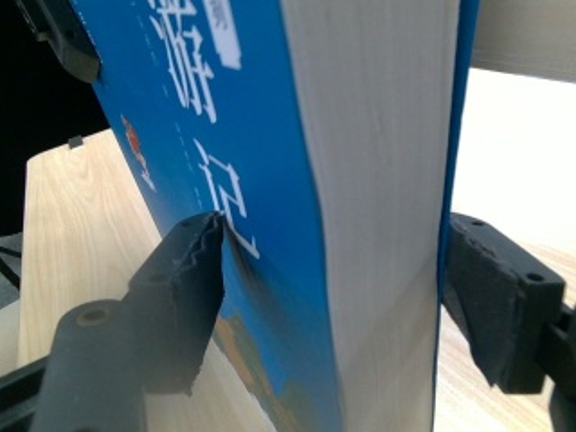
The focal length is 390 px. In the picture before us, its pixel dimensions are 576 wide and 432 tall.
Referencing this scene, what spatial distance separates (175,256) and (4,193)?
1648 millimetres

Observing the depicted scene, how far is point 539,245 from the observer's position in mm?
253

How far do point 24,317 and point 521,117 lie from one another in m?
0.485

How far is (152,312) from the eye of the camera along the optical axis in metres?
0.068

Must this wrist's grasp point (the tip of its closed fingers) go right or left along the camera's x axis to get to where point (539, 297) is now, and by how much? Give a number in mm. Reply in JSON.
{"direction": "right", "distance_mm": 32}

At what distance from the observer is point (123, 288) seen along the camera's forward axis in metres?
0.301

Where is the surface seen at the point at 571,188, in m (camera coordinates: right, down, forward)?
(0.217, -0.021, 0.294)

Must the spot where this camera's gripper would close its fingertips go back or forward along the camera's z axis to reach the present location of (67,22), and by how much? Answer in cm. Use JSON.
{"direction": "forward", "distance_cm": 7.3}

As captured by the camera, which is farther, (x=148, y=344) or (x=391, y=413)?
(x=391, y=413)

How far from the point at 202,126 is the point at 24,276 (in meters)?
0.341

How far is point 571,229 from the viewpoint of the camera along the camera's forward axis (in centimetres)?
25.9

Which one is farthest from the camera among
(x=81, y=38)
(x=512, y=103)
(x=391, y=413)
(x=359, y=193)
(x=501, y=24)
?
(x=501, y=24)

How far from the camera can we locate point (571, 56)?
146.5cm

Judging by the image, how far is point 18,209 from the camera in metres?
1.452

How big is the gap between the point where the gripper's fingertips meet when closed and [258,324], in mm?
35

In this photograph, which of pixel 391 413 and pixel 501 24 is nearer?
pixel 391 413

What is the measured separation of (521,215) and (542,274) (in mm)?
249

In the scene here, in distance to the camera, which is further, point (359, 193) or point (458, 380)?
point (458, 380)

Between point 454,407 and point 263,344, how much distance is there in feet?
0.369

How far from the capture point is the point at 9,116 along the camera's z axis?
125.4cm

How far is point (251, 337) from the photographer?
0.490 feet

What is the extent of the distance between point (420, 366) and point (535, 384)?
0.078 feet

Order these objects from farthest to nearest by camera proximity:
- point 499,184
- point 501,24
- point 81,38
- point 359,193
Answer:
1. point 501,24
2. point 499,184
3. point 81,38
4. point 359,193

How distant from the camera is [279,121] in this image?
0.055 meters

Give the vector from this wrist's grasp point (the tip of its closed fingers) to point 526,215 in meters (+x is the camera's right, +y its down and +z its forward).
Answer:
(0.162, -0.007, 0.167)

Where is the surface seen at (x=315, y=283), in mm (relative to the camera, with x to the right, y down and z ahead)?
(5, 12, 67)

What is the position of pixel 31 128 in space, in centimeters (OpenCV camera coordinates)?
(-84.6, -28.9, 129.9)
